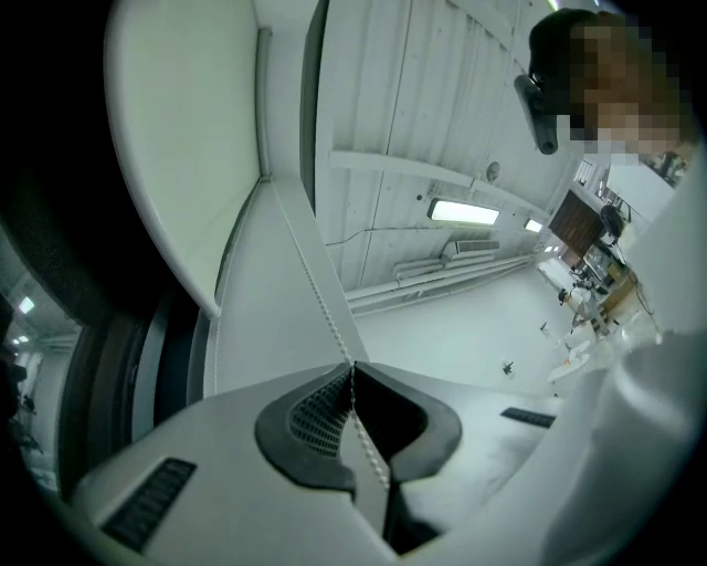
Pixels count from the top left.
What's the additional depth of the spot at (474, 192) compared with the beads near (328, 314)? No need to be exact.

about 1.25 m

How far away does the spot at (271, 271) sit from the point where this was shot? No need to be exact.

about 0.32 m

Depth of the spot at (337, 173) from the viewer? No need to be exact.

about 1.09 m

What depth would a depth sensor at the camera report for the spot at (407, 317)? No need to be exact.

about 2.06 m

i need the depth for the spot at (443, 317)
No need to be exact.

about 2.10 m

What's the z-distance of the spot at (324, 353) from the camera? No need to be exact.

about 0.22 m

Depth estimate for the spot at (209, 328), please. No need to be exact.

about 0.21 m

